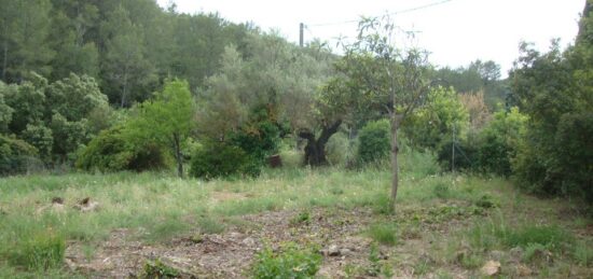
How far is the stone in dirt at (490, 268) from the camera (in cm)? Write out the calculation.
Edge pixels: (480, 268), (500, 268)
Actual size ≈ 19.3 cm
Apparent size = 500 − 480 = 20 px
Focal length ≈ 550 px
Distance from the camera = focal length × actual size ÷ apparent size = 550 × 19.3 ÷ 20 = 530.8 cm
